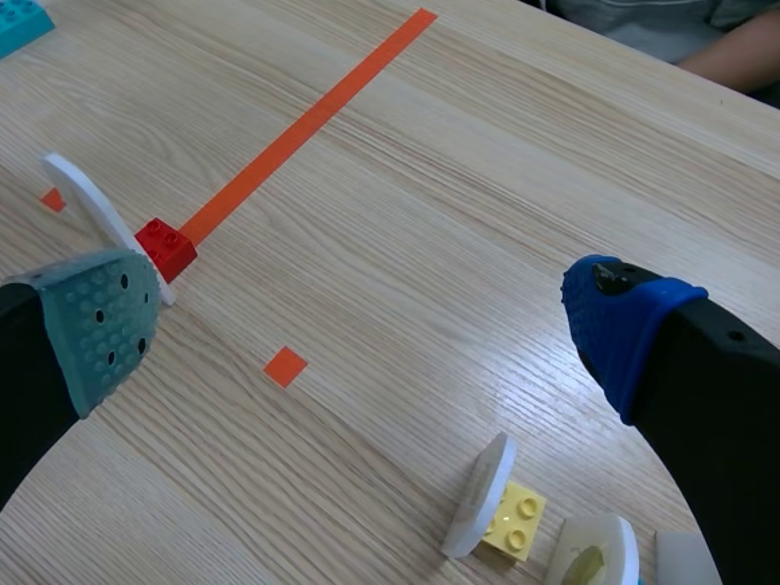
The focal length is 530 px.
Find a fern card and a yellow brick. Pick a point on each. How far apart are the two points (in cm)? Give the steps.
Fern card: at (100, 216), depth ~ 26.8 cm
Yellow brick: at (516, 522), depth ~ 26.2 cm
Gap in the image plane ~ 26.3 cm
Depth gap = 26.8 - 26.2 = 0.6 cm
Total distance = sqrt(gap in the image plane**2 + depth gap**2) = sqrt(26.3**2 + 0.6**2) = 26.3 cm
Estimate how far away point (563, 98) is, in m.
0.43
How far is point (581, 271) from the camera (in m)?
0.11
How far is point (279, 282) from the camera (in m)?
0.34
